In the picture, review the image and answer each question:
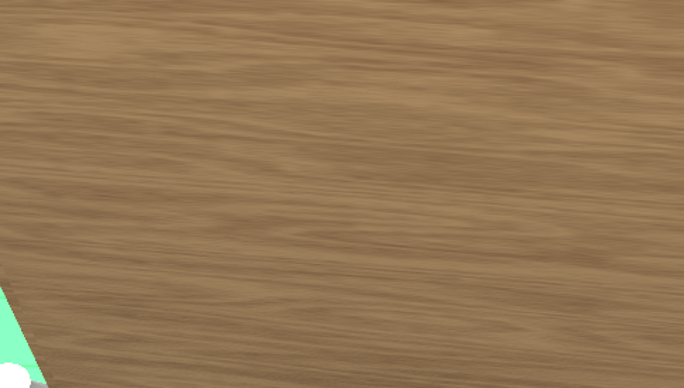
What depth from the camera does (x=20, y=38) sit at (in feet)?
1.02

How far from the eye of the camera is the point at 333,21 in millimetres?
289

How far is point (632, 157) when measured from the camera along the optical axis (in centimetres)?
30.9

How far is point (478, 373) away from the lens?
15.86 inches

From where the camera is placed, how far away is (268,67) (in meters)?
0.30

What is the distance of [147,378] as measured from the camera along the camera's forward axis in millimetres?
442
